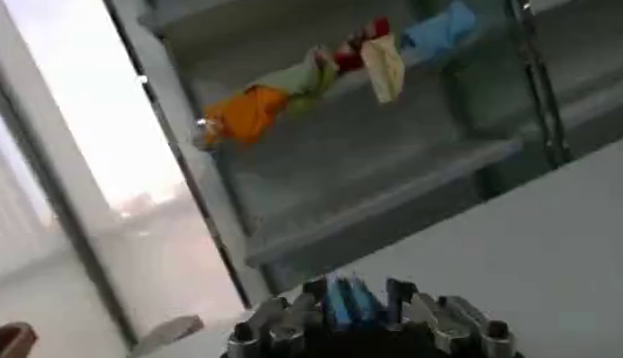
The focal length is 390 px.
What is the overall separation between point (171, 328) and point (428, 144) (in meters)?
1.237

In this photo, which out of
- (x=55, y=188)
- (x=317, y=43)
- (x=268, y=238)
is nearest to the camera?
(x=268, y=238)

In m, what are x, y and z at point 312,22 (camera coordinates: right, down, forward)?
(0.007, -0.569, 1.432)

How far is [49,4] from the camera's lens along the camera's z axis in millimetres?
1556

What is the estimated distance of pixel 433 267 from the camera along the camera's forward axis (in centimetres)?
44.6

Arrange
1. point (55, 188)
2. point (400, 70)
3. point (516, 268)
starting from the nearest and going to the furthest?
point (516, 268) < point (400, 70) < point (55, 188)

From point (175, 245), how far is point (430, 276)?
1.425m

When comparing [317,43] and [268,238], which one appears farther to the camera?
[317,43]

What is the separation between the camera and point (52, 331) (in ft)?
5.519

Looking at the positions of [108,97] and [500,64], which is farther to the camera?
[108,97]

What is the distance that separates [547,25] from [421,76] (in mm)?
534

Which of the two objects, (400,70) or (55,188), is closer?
(400,70)

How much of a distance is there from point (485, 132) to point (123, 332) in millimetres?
1696

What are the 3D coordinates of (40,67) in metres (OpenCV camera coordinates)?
(-1.049, -0.431, 1.574)

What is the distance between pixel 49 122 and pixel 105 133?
215 mm

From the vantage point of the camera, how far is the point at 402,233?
1.483 m

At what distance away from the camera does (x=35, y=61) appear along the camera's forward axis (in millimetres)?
1571

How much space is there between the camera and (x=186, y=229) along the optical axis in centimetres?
164.6

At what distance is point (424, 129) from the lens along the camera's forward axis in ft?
4.846

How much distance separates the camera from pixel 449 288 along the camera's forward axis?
1.268 ft

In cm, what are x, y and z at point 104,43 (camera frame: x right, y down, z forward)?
(-80.3, -52.5, 156.9)

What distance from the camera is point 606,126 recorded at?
57.74 inches

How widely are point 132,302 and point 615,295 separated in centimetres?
177.9
